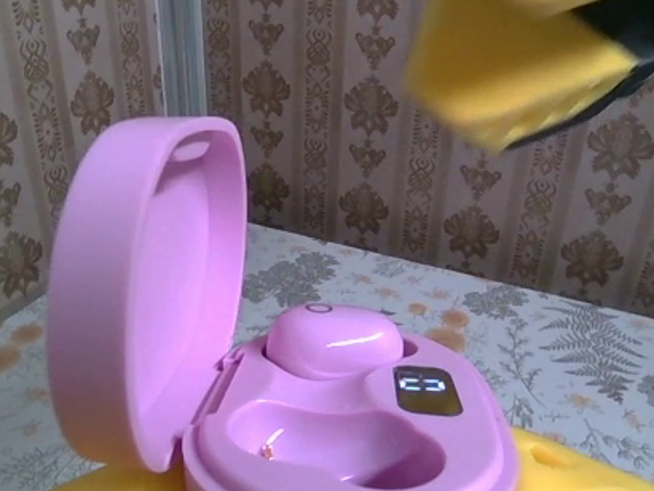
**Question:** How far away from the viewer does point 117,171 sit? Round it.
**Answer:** Somewhere near 7 centimetres.

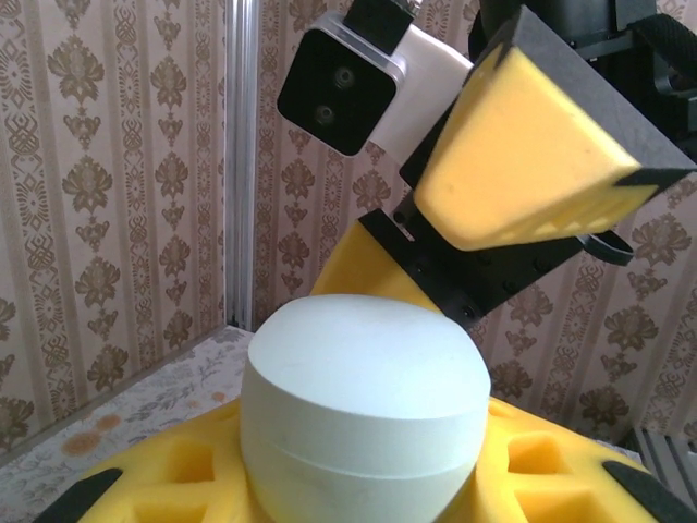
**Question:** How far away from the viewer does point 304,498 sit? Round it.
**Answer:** Somewhere near 5 centimetres.

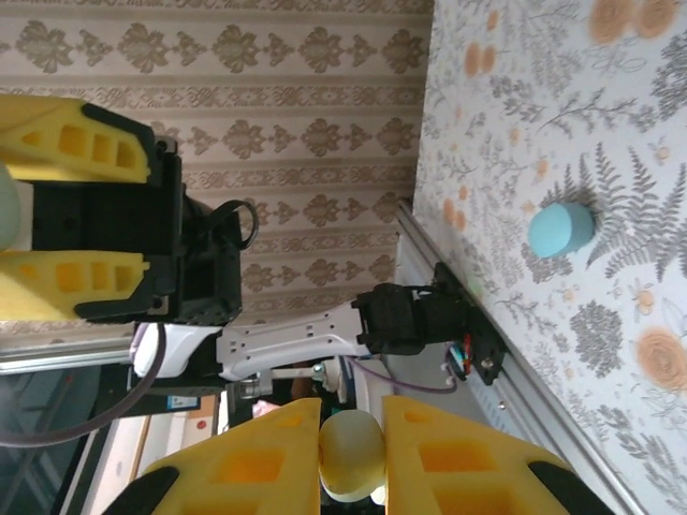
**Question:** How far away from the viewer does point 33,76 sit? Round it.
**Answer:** Somewhere near 62 centimetres.

